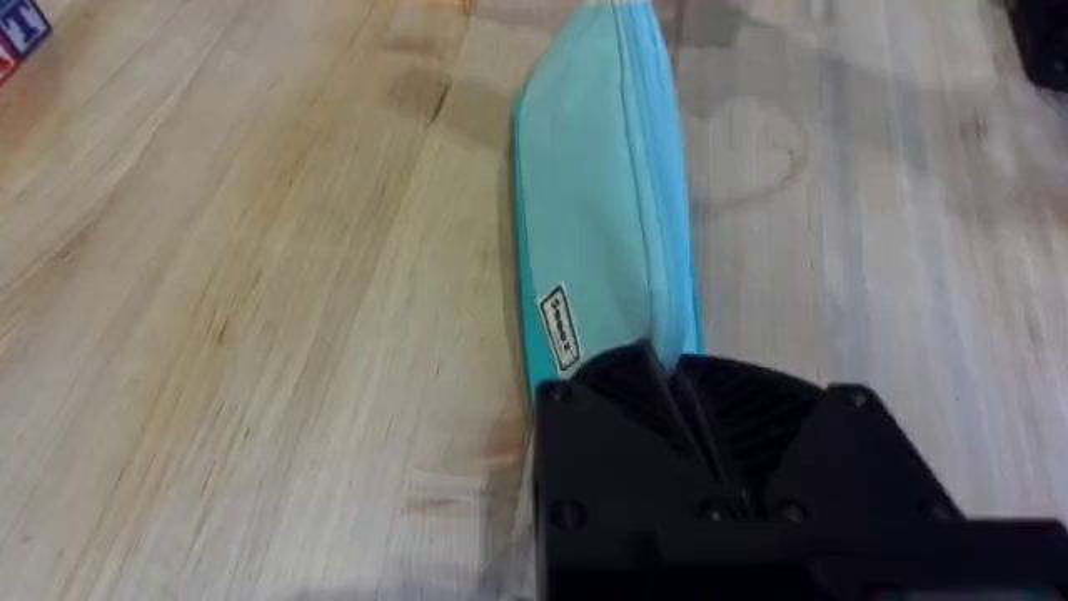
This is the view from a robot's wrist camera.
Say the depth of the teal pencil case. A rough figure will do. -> 208 mm
